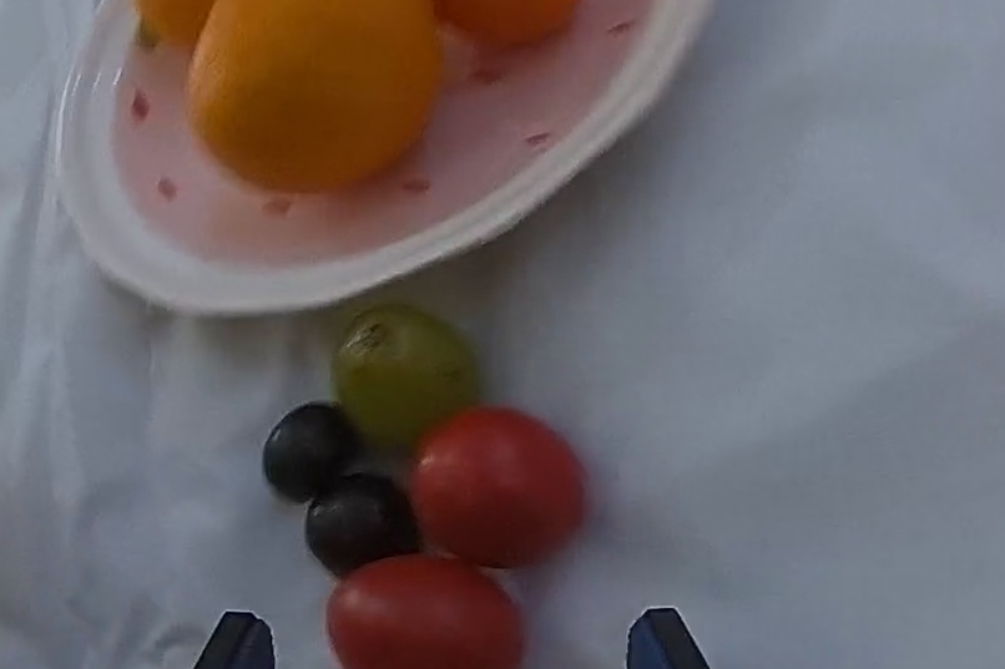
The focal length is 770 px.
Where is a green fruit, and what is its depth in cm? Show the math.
Position in the image: (402, 371)
Endpoints: (344, 409), (457, 330)
Apparent span = sqrt((457 - 344)**2 + (409 - 330)**2) = 138 px
Physical span ~ 2.8 cm
Depth = focal length * physical span / apparent span = 770 * 2.8 / 138 = 15.6 cm
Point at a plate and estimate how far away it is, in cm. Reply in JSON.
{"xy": [186, 236], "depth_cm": 19.0}
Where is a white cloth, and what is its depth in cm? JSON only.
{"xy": [900, 152], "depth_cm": 12.9}
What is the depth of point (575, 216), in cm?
15.7
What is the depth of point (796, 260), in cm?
13.5
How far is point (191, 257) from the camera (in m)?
0.181
